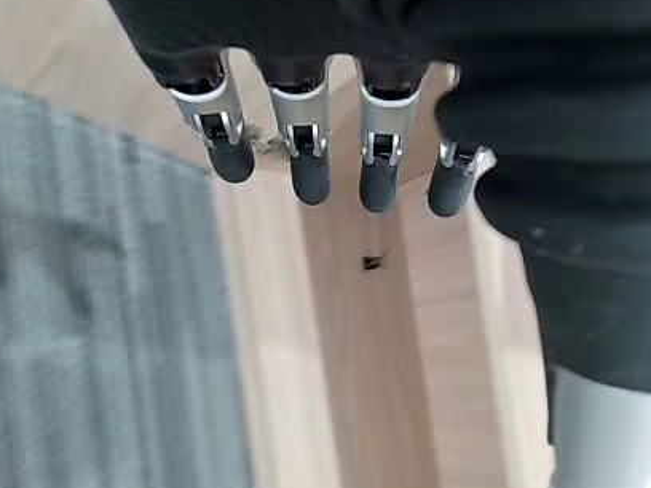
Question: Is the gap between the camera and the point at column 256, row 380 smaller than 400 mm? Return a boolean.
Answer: false

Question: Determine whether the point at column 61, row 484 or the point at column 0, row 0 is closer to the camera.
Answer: point at column 0, row 0

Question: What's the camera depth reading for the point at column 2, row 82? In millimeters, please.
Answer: 575

